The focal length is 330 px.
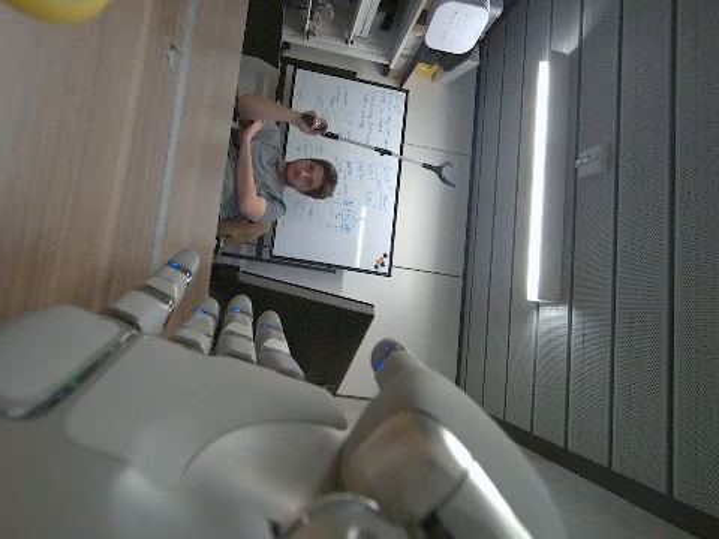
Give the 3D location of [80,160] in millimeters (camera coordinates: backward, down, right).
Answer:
(-138, -48, -132)

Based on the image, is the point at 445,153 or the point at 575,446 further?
the point at 445,153

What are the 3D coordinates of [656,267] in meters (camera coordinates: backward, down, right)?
(-1.498, -0.005, 1.125)

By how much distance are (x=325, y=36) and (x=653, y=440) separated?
259.7cm

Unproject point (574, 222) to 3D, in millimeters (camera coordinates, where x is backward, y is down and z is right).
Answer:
(-1871, -215, 1047)

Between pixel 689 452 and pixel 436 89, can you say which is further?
pixel 436 89

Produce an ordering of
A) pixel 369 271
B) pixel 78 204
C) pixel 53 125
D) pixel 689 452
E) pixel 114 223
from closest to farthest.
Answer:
pixel 53 125
pixel 78 204
pixel 114 223
pixel 689 452
pixel 369 271

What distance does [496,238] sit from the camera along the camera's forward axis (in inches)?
95.01

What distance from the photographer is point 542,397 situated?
1.90 m

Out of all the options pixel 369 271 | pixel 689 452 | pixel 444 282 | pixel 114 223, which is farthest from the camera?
pixel 444 282

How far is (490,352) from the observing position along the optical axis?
2314 millimetres

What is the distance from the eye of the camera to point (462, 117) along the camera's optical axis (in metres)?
2.79

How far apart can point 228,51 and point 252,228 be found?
1.37 meters

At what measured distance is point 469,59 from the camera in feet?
8.70

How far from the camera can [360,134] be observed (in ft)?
7.40

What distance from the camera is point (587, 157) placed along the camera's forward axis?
1813mm

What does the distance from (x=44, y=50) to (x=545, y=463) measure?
7.052 feet

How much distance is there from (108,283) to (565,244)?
208.6 cm

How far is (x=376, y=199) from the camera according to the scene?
7.401 ft

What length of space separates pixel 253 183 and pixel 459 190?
68.87 inches

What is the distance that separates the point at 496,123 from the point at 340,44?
121.0cm

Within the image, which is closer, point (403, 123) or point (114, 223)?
point (114, 223)

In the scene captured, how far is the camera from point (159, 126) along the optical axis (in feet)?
0.75
